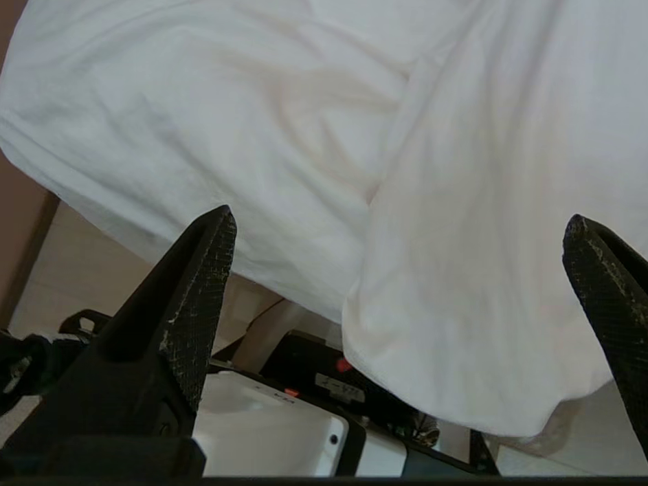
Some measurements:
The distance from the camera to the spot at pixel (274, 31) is 50.1 cm.
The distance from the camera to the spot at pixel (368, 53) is 46.3 cm.
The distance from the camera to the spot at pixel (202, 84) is 52.3 cm.
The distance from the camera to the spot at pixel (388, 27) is 45.3 cm.
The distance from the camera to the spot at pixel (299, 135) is 47.8 cm.
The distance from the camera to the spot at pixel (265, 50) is 50.2 cm.
